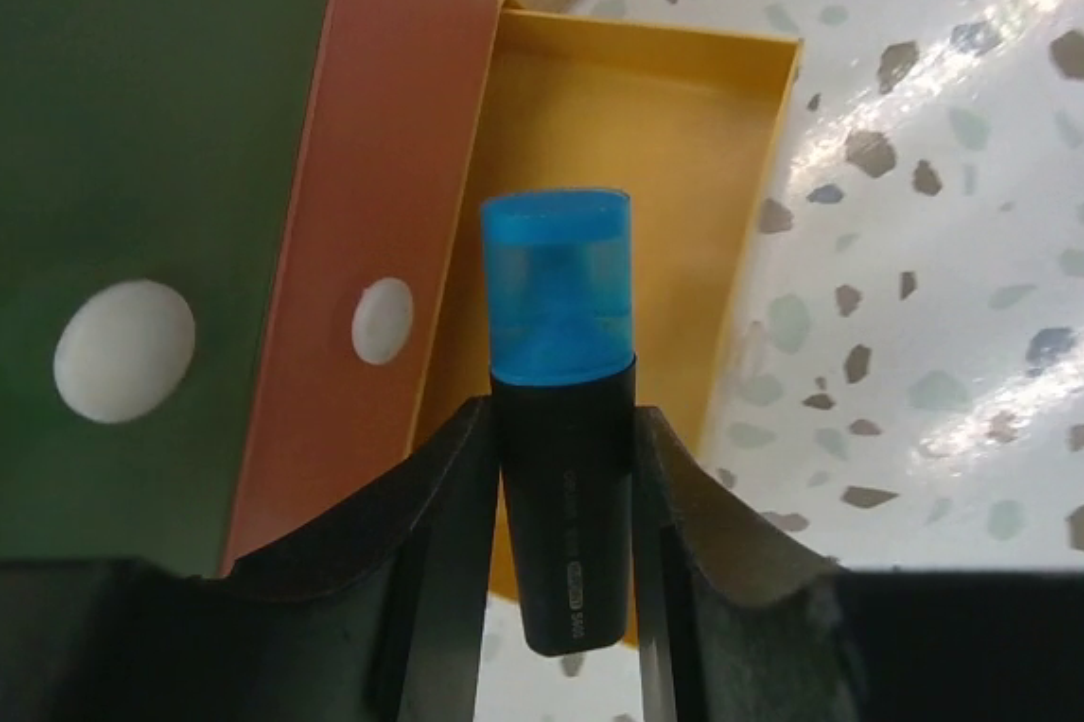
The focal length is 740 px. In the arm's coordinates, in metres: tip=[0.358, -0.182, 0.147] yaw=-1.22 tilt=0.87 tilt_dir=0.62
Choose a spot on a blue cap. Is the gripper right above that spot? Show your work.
Blue cap: pixel (559, 290)
Spot straight below the gripper: (565, 414)
Offset right in the picture ≈ 0.008 m
Offset up in the picture ≈ 0.026 m
Picture right, in the arm's axes = (cos(yaw), sin(yaw)) = (cos(-1.22), sin(-1.22)) = (0.344, -0.939)
Picture up, in the arm's axes = (-sin(yaw), cos(yaw)) = (0.939, 0.344)
Move = offset right × picture right + offset up × picture up = 0.008 × (0.344, -0.939) + 0.026 × (0.939, 0.344) = (0.027, 0.001) m
Goal = tip + move = (0.358, -0.182) + (0.027, 0.001) = (0.385, -0.181) m
Distance to move = √(0.027² + 0.001²) = 0.027 m
Lined up (within 0.02 m)? 0.027 ≥ 0.02, so no
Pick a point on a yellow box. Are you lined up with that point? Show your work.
Yellow box: pixel (634, 154)
Spot straight below the gripper: (565, 414)
Offset right in the picture ≈ -0.018 m (measured in the arm's xy plane; from this camera angle, the point appears right of the landing spot)
Offset up in the picture ≈ 0.075 m
Picture right, in the arm's axes = (cos(yaw), sin(yaw)) = (cos(-1.22), sin(-1.22)) = (0.344, -0.939)
Picture up, in the arm's axes = (-sin(yaw), cos(yaw)) = (0.939, 0.344)
Move = offset right × picture right + offset up × picture up = -0.018 × (0.344, -0.939) + 0.075 × (0.939, 0.344) = (0.064, 0.043) m
Goal = tip + move = (0.358, -0.182) + (0.064, 0.043) = (0.422, -0.139) m
Distance to move = √(0.064² + 0.043²) = 0.077 m
Lined up (within 0.02 m)? 0.077 ≥ 0.02, so no
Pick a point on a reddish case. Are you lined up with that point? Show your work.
Reddish case: pixel (360, 212)
Spot straight below the gripper: (565, 414)
Offset right in the picture ≈ -0.050 m
Offset up in the picture ≈ 0.043 m
Picture right, in the arm's axes = (cos(yaw), sin(yaw)) = (cos(-1.22), sin(-1.22)) = (0.344, -0.939)
Picture up, in the arm's axes = (-sin(yaw), cos(yaw)) = (0.939, 0.344)
Move = offset right × picture right + offset up × picture up = -0.050 × (0.344, -0.939) + 0.043 × (0.939, 0.344) = (0.023, 0.062) m
Goal = tip + move = (0.358, -0.182) + (0.023, 0.062) = (0.381, -0.120) m
Distance to move = √(0.023² + 0.062²) = 0.066 m
Lined up (within 0.02 m)? 0.066 ≥ 0.02, so no
